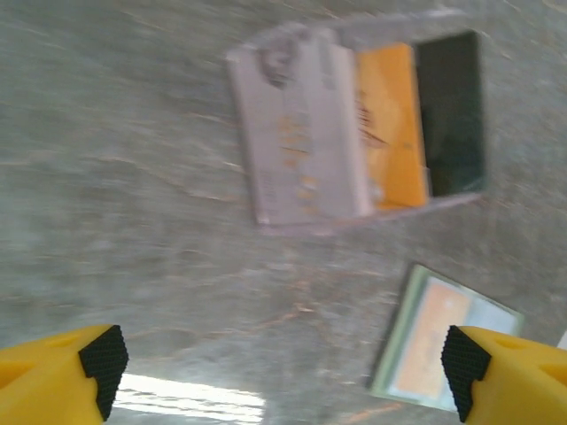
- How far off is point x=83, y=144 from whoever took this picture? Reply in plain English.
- The camera is separated from point x=83, y=144 by 16.8 centimeters.
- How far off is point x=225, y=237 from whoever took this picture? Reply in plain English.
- The camera is separated from point x=225, y=237 by 20.3 centimeters.
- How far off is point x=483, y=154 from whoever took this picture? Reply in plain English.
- The camera is separated from point x=483, y=154 by 18.9 centimeters.
